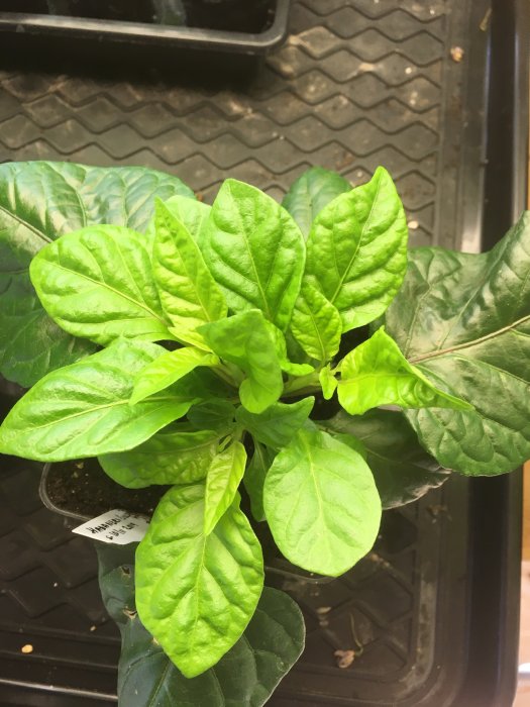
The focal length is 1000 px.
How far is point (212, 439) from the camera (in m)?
0.41
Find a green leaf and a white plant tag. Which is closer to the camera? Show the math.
Green leaf: at (197, 580), depth ≈ 38.2 cm
White plant tag: at (115, 527), depth ≈ 42.8 cm
Compare the depths: 38.2 < 42.8
Closer: green leaf
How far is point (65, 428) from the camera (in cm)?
36.3
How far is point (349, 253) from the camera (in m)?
0.38
